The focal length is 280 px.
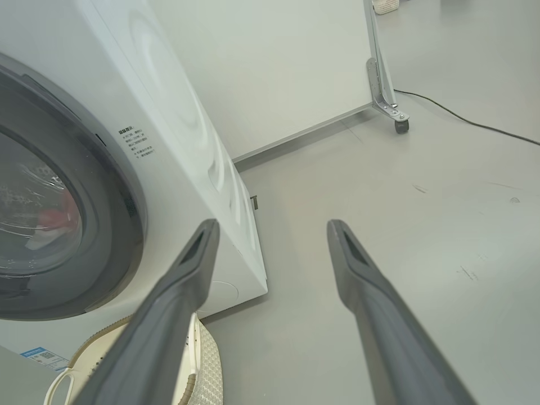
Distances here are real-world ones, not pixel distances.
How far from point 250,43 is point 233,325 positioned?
2.736ft

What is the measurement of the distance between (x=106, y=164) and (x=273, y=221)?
0.568 m

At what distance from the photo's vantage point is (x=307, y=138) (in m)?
1.207

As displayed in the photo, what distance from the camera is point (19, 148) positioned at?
1.129 ft

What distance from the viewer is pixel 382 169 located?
862 millimetres

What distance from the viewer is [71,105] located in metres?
0.348

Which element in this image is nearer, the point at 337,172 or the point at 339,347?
the point at 339,347

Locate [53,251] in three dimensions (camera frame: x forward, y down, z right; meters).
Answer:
(0.467, 0.087, -0.389)

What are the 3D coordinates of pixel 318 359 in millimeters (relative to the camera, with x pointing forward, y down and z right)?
(486, 289, 88)

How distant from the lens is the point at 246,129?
3.403 ft

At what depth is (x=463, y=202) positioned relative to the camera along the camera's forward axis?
65.2cm

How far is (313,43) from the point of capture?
36.31 inches

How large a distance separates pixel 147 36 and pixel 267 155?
0.743 meters

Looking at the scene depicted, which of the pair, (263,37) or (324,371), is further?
(263,37)

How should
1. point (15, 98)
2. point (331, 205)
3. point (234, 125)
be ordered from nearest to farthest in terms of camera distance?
point (15, 98) < point (331, 205) < point (234, 125)

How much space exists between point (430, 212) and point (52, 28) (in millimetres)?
755

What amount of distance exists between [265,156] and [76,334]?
923 mm

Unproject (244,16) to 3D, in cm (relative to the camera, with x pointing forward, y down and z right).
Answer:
(85.5, -55.6, -7.7)

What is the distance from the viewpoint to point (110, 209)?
382mm

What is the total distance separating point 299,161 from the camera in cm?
107.9

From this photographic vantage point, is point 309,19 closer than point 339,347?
No

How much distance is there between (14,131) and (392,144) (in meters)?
0.953

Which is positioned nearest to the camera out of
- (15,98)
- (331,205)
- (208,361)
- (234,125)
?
(15,98)
